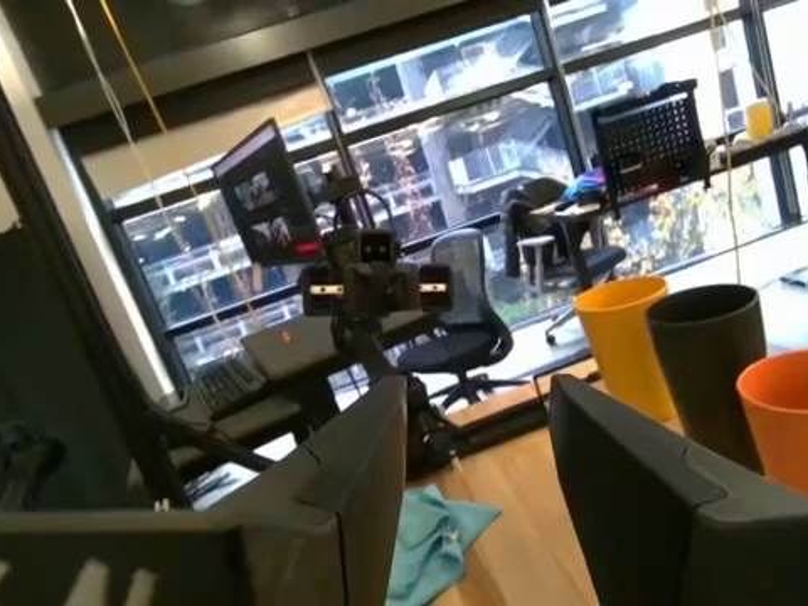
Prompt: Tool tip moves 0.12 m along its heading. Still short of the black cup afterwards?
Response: Yes.

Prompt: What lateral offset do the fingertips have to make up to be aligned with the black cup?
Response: Right by 0.16 m.

